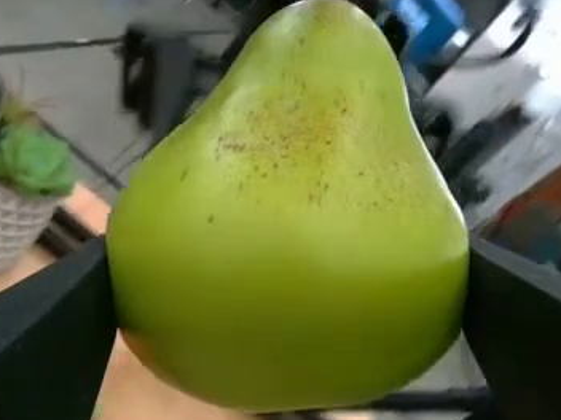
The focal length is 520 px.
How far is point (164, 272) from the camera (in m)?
0.086
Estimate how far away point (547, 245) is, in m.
4.248
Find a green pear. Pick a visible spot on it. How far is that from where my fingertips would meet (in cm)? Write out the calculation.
Where the fingertips would meet: pixel (283, 263), depth ≈ 11.0 cm
Green pear: pixel (289, 237), depth ≈ 8.3 cm
Ahead = object depth - fingertip depth = 8.3 - 11.0 = -2.7 cm
Right of the fingertips ≈ -0.1 cm
Down from the fingertips ≈ -0.9 cm
Total distance = √(ahead² + right² + down²) = √((-2.7)² + (-0.1)² + (-0.9)²) = 2.8 cm
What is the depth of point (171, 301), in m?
0.086
